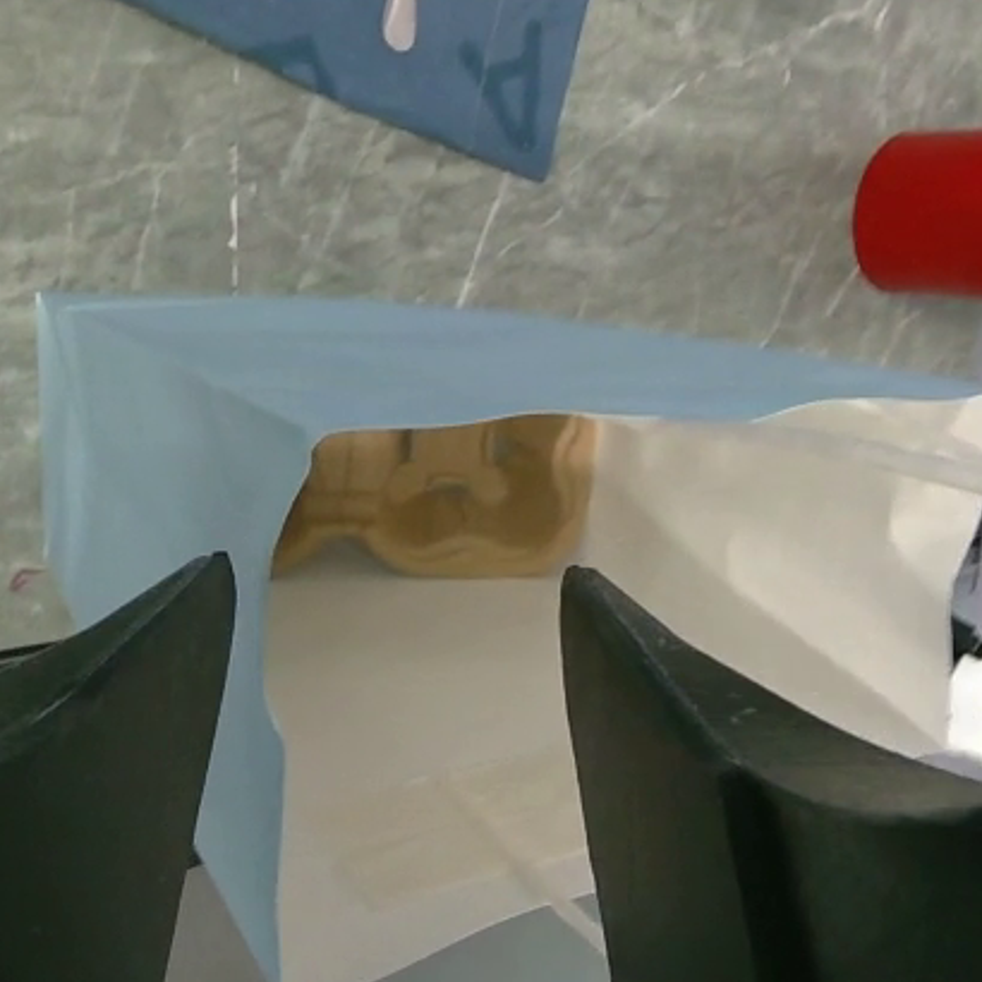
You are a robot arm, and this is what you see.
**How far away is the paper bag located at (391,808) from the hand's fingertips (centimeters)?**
about 11.1 centimeters

